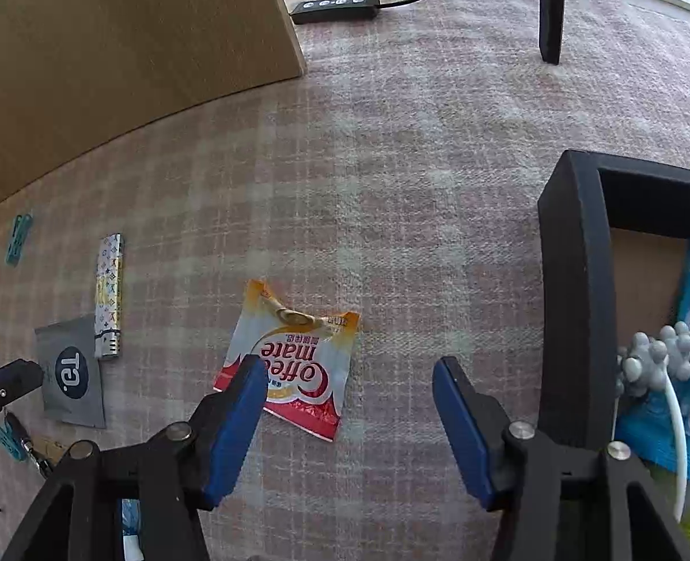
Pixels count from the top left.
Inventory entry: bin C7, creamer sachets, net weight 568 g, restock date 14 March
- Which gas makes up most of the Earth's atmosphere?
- Nitrogen
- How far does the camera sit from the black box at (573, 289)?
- Around 10.9cm.
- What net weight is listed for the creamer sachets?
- 568 g
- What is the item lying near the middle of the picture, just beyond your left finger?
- A Coffee mate sachet
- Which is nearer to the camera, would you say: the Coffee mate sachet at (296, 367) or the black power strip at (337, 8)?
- The Coffee mate sachet.
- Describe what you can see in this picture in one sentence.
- Your gripper's two blue-padded fingers reach over a checked cloth with a few small packets and other items on it, beside a black-rimmed box.
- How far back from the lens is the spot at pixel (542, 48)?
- Around 16.7cm.
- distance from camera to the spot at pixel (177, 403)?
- Around 16.8cm.
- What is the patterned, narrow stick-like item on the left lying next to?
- It is next to a small grey packet.
